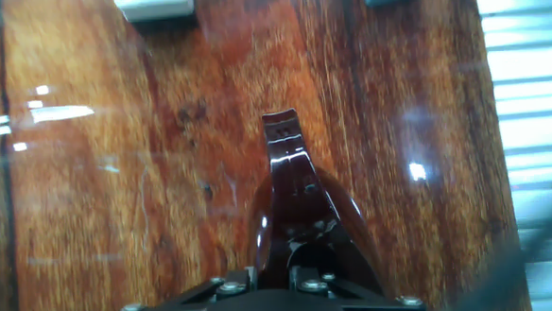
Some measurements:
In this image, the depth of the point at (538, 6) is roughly 50.3 cm.
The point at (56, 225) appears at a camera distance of 46.3 cm.
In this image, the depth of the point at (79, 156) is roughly 47.0 cm.
